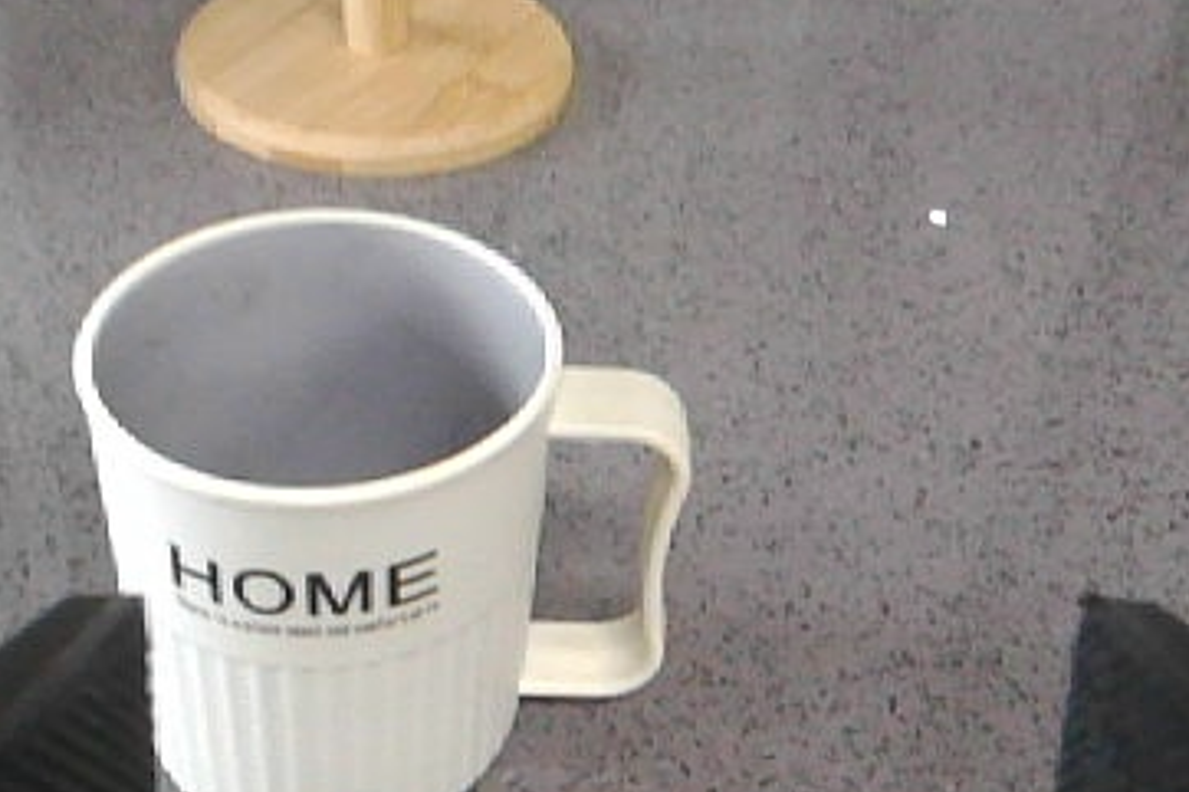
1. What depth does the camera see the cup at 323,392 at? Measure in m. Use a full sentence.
The cup at 323,392 is at a depth of 0.336m.
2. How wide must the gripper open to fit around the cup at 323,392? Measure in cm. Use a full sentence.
The estimated width of the cup at 323,392 is 10.1cm.
